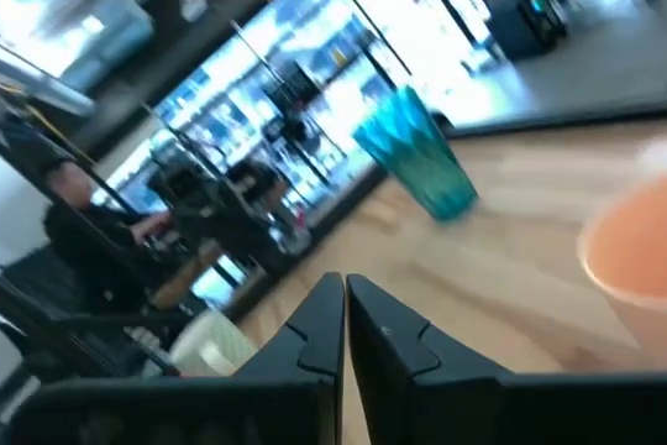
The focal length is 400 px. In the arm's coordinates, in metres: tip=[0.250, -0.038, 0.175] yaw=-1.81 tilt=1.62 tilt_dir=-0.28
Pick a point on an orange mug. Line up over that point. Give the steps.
Orange mug: pixel (657, 247)
Going straight down, the gripper lands: below the image
Gap right in the image ≈ 0.111 m
Gap up in the image ≈ 0.093 m
Image right, in the arm's axes = (cos(yaw), sin(yaw)) = (cos(-1.81), sin(-1.81)) = (-0.237, -0.972)
Image up, in the arm's axes = (-sin(yaw), cos(yaw)) = (0.972, -0.237)
Move = gap right * image right + gap up * image up = 0.111 * (-0.237, -0.972) + 0.093 * (0.972, -0.237) = (0.064, -0.130) m
Target = tip + move = (0.250, -0.038) + (0.064, -0.130) = (0.314, -0.168) m
Distance to move = sqrt(0.064^2 + (-0.130)^2) = 0.145 m
Lined up to begin with (within 0.02 m)? 0.145 >= 0.02, so no
